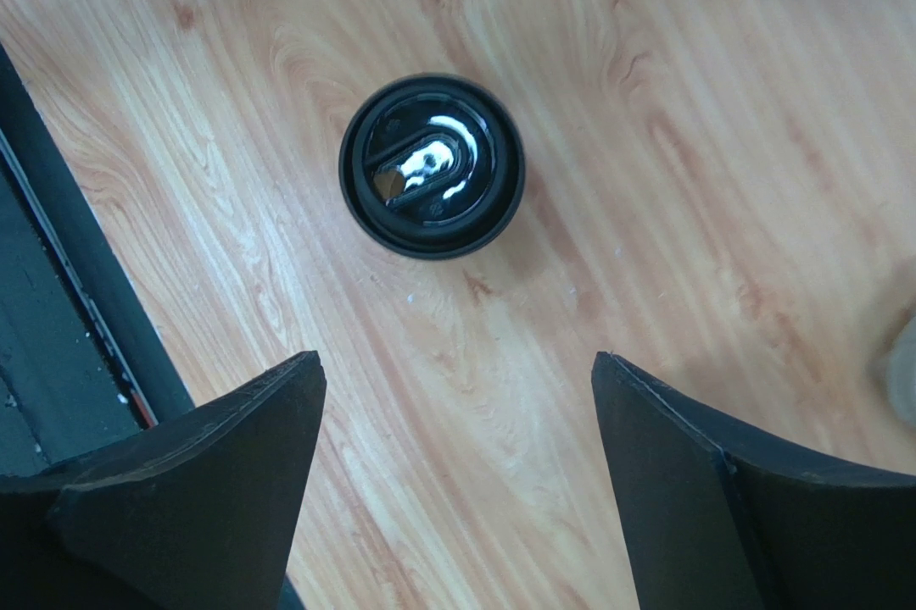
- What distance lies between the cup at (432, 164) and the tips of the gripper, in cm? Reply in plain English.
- Straight-line range from the fingertips to the cup at (432, 164): 13.0 cm.
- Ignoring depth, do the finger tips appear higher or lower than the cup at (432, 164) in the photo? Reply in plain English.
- The finger tips are lower in the photo.
